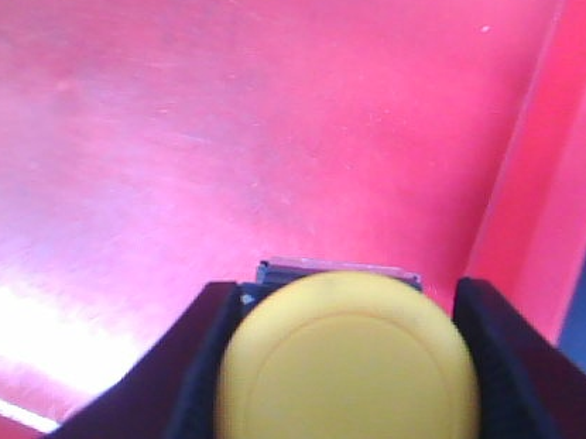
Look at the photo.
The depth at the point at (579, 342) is 21.6 centimeters.
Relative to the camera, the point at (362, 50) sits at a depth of 22.3 centimeters.
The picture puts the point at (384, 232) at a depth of 22.4 centimeters.
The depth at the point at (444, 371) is 10.0 centimeters.
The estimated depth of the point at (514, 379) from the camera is 8.6 centimeters.
